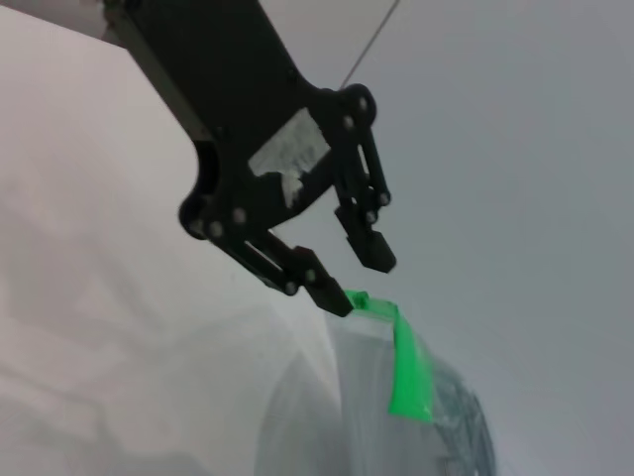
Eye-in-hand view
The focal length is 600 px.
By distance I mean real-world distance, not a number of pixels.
<question>So how far is the spot at (42, 44) from the spot at (212, 295)?</question>
<answer>~31.8 centimeters</answer>
<question>What's the length of the vector from the spot at (528, 420) to the spot at (14, 118)?</question>
<answer>Around 43.7 centimeters, point to point.</answer>
<question>Estimate how far from the lens the spot at (212, 295) is.</question>
<answer>44.8 centimeters.</answer>
